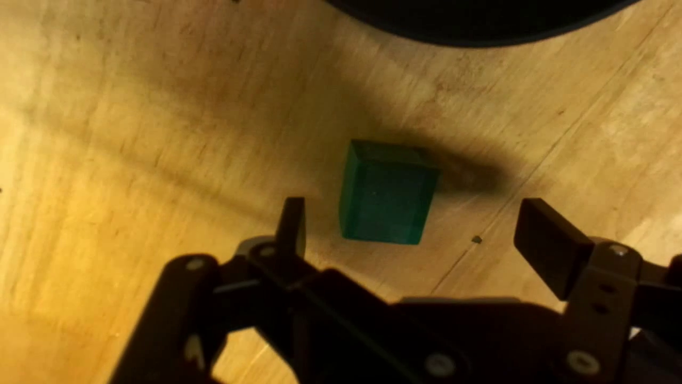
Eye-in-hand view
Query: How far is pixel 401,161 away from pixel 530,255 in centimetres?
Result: 6 cm.
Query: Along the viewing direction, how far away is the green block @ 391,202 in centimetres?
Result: 16 cm.
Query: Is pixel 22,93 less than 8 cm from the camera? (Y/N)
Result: N.
